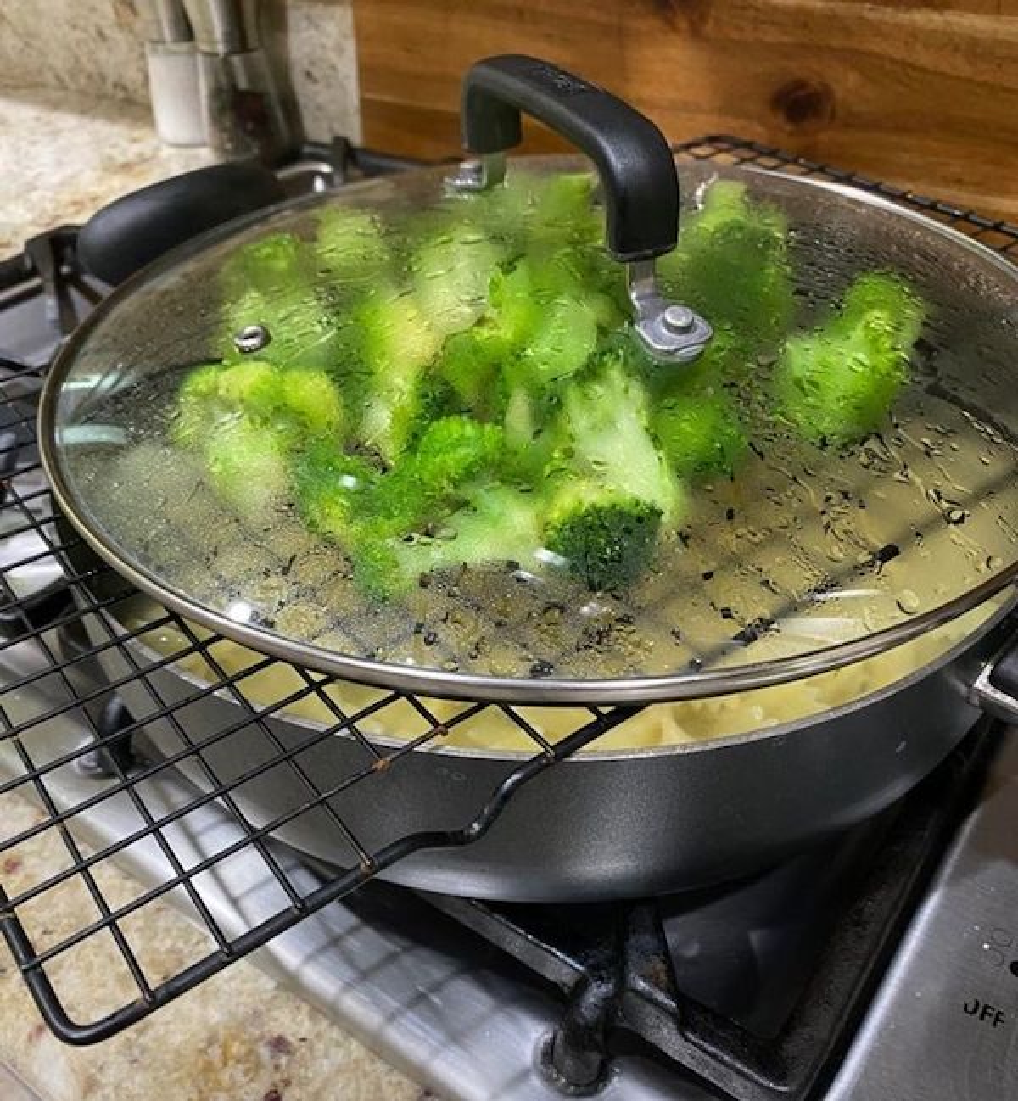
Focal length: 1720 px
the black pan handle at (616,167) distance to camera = 45.2cm
